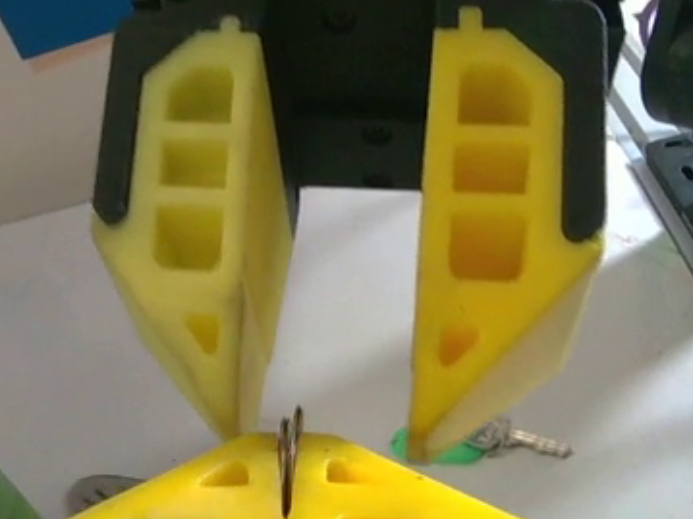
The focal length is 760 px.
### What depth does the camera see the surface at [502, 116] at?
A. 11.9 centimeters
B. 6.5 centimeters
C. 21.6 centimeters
A. 11.9 centimeters

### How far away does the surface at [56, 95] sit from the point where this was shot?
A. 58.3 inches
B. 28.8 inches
B. 28.8 inches

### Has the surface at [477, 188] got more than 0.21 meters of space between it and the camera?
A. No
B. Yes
A. No

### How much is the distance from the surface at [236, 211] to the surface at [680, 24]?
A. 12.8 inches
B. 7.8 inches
A. 12.8 inches

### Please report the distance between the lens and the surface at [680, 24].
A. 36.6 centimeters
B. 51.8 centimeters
A. 36.6 centimeters

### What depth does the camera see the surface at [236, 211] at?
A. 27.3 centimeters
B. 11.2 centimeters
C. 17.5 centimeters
B. 11.2 centimeters

